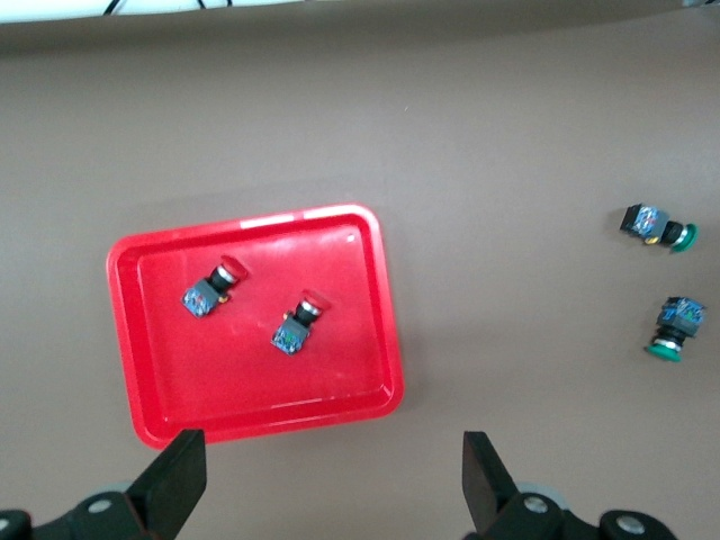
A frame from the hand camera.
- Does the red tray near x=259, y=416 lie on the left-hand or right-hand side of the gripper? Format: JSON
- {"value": "left"}
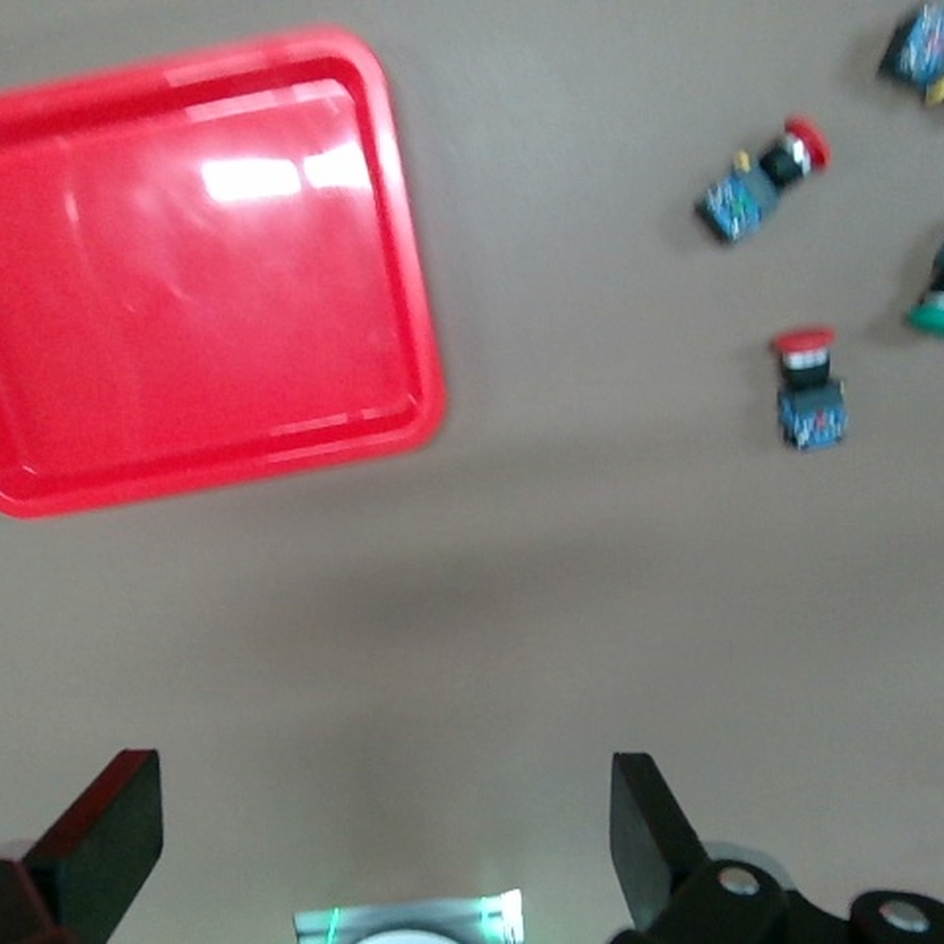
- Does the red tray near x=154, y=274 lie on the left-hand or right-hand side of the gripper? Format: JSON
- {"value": "left"}
